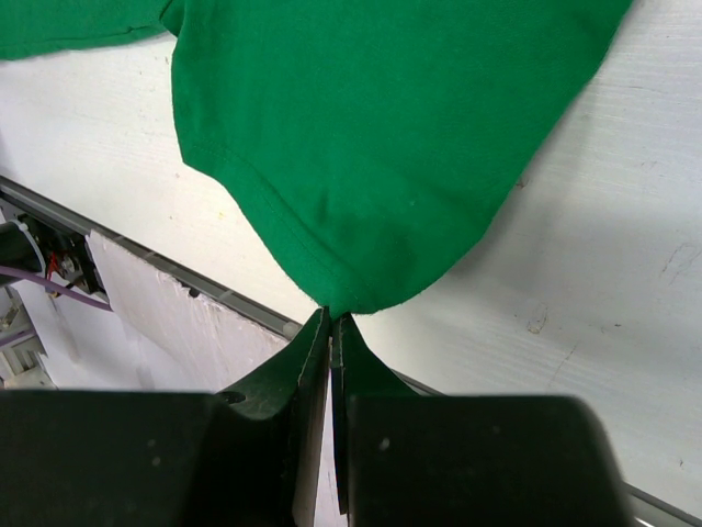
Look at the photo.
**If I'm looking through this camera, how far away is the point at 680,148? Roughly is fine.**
4 inches

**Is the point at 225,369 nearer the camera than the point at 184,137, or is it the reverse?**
The point at 184,137

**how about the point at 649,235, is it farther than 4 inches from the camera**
Yes

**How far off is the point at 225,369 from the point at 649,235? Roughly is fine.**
11 inches

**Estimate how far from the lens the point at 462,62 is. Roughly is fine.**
5 inches

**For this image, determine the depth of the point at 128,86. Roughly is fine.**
10 inches

